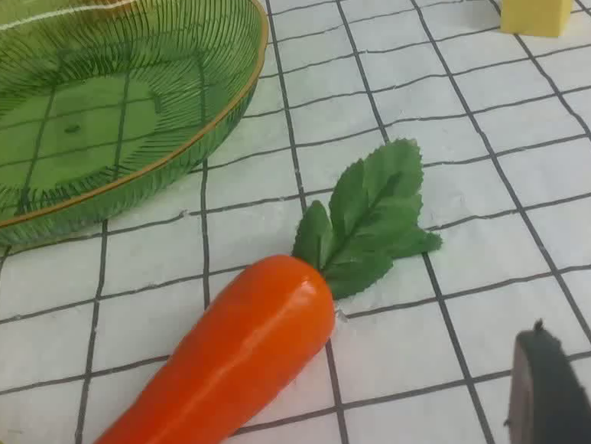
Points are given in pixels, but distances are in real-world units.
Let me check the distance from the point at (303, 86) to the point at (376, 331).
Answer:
Approximately 18.0 cm.
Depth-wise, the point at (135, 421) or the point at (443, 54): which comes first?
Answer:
The point at (135, 421).
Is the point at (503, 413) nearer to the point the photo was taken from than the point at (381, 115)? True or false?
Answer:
True.
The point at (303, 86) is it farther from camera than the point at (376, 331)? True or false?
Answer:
True.
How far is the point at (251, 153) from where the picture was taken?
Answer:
Approximately 36.2 cm.
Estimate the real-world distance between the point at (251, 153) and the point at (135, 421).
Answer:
Approximately 16.6 cm.
